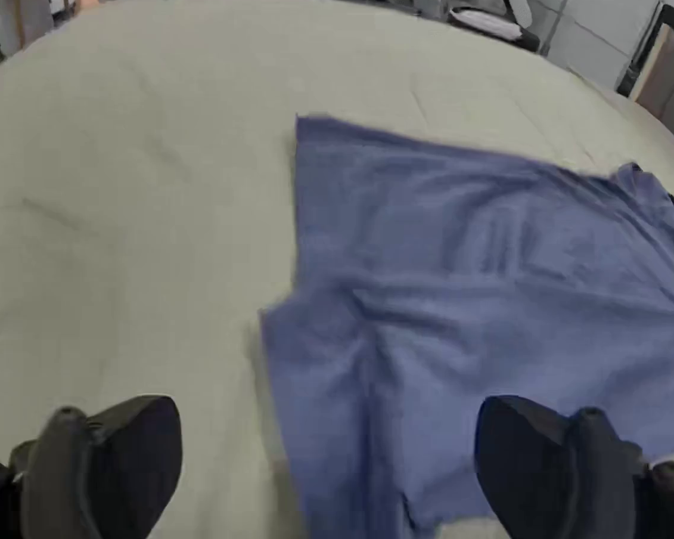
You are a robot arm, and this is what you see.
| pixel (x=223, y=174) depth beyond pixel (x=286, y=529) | 5.0 inches |
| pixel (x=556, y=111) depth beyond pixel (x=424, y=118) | 5.5 inches |
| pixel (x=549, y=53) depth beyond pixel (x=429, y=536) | 90.4 inches |
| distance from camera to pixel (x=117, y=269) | 7.8 inches |
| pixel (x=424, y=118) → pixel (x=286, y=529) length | 16.2 inches |
